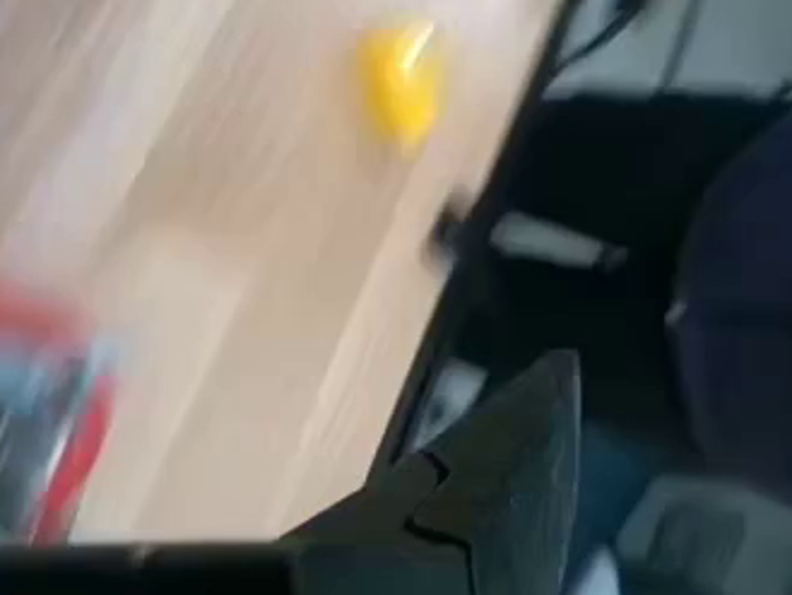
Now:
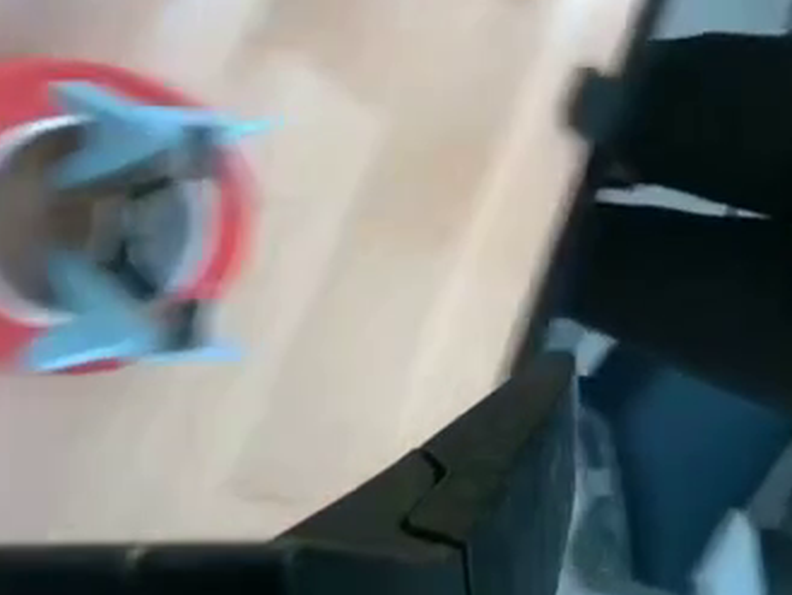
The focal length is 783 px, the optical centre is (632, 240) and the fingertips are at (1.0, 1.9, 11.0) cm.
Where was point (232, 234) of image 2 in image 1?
[95, 438]
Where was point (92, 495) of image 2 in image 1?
out of view
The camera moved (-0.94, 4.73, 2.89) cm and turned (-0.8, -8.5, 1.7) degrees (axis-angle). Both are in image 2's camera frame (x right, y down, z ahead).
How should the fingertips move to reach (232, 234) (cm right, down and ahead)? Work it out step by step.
Same point in image 1: (95, 438)
Lens distortion: small
With the camera's turn undone = (95, 438) rotated by (0.8, 8.5, -1.7) degrees = (258, 423)
Parallax in y = 423 − 234 = 189 px
Pixels from centre = 423 − 240 = 183 px
Depth = (focal length × move down − pixels from centre × move ahead) / parallax = (783 × 4.73 − 183 × 2.89) / 189 = (3703.59 − 528.87) / 189 = 3174.72 / 189 = 16.8 cm
Right of the camera = (x − centre x) × depth / focal length = (232 − 632) × 16.8 / 783 = -8.6 cm
Down from the camera = (y − centre y) × depth / focal length = (234 − 240) × 16.8 / 783 = -0.1 cm
Offset = (right, down, depth) − fingertips = (-8.6, -0.1, 16.8) − (1.0, 1.9, 11.0) = (-9.6, -2.0, 5.8) cm
Between the fingers? no
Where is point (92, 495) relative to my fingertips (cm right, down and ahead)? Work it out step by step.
Same point in image 1: out of view, so can't triangulate
Estimated depth ≈ 17.4 cm
Right of the camera ≈ -12.2 cm
Down from the camera ≈ 5.7 cm
Offset = (right, down, depth) − fingertips = (-12.2, 5.7, 17.4) − (1.0, 1.9, 11.0) = (-13.2, 3.8, 6.4) cm
Between the fingers? no
